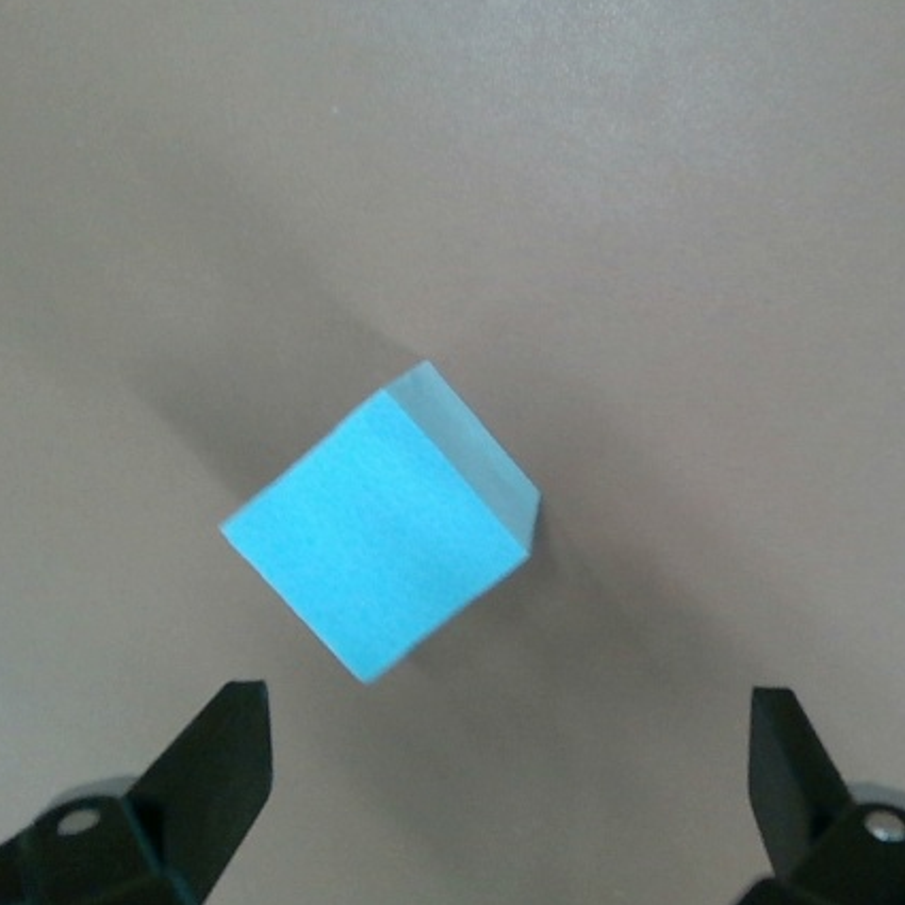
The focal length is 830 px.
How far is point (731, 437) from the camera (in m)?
0.277
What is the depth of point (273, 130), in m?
0.257
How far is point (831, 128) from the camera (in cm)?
25.9
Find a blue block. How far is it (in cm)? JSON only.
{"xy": [403, 518], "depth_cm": 21.7}
